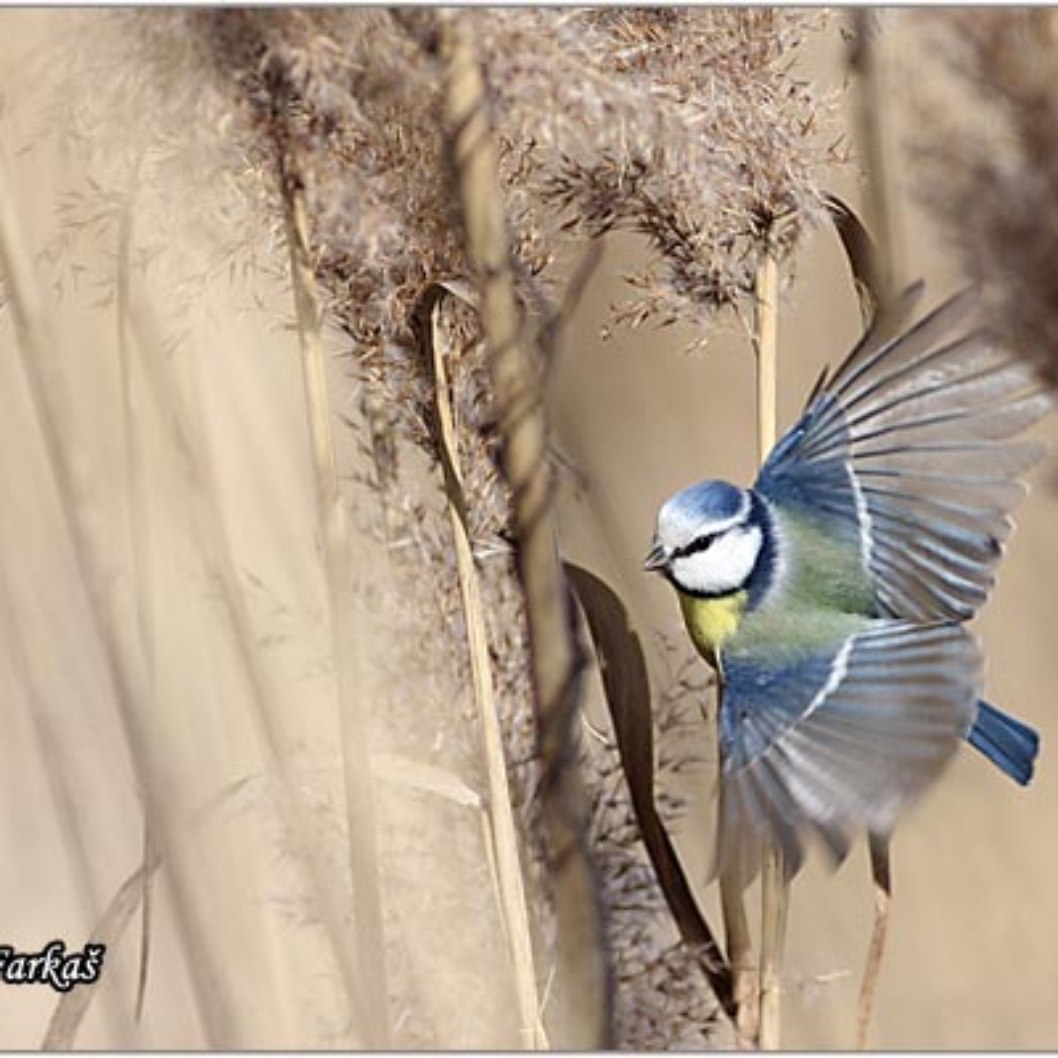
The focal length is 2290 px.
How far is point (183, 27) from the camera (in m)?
0.571
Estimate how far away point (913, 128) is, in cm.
68.3
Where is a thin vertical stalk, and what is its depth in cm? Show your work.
Position in the image: (532, 530)
Endpoints: (453, 14), (596, 1046)
Apparent span = √((596 - 453)² + (1046 - 14)²) = 1042 px
Real span ≈ 25.0 cm
Distance from the camera = focal length · real span / apparent span = 2290 · 25.0 / 1042 = 54.9 cm
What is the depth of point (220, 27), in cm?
56.5
